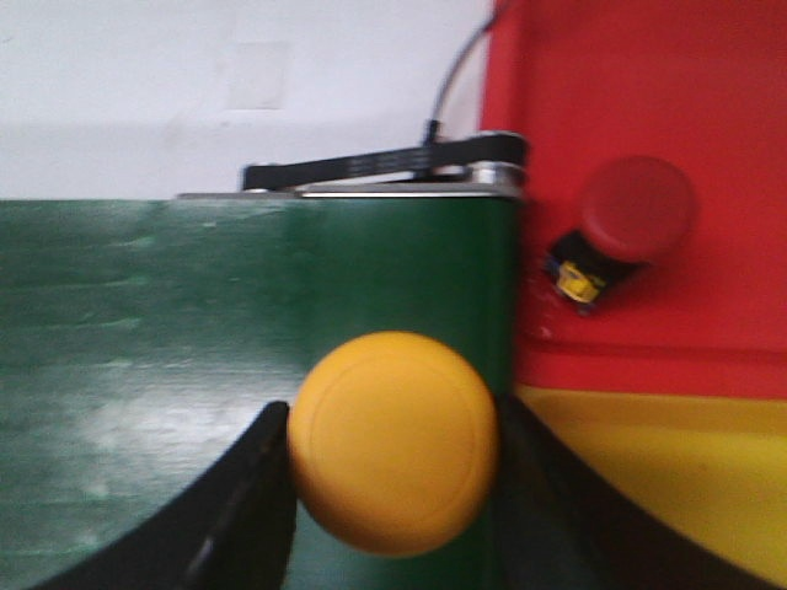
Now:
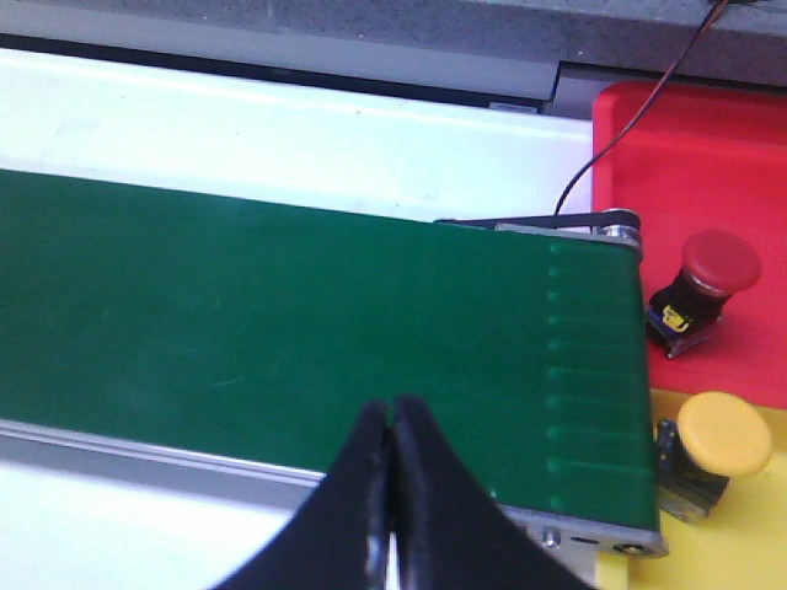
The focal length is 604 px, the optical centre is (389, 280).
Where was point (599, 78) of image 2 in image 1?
out of view
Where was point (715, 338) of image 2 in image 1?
[647, 275]
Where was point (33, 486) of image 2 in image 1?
out of view
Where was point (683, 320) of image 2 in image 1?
[586, 283]
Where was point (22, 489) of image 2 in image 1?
out of view
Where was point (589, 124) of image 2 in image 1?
out of view
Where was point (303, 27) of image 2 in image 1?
out of view
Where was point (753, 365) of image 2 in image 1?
[695, 310]
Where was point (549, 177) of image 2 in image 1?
[433, 49]
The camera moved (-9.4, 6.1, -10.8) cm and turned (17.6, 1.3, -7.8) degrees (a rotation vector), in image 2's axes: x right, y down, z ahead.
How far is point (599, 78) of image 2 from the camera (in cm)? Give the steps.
In image 1: out of view, so can't triangulate
Depth ~ 46.6 cm
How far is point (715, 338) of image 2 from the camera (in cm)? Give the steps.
In image 1: (647, 275)
Lens distortion: small
With the camera's turn undone = (647, 275) rotated by (-17.6, -1.3, 7.8) degrees = (630, 501)
Shift in y = 501 - 338 = 163 px
Pixels from centre = 501 - 280 = 221 px
Depth = (focal length * move down - pixels from centre * move ahead) / shift = (604 * 6.1 - 221 * (-10.8)) / 163 = (3684.4 - (-2386.8)) / 163 = 6071.2 / 163 = 37.2 cm
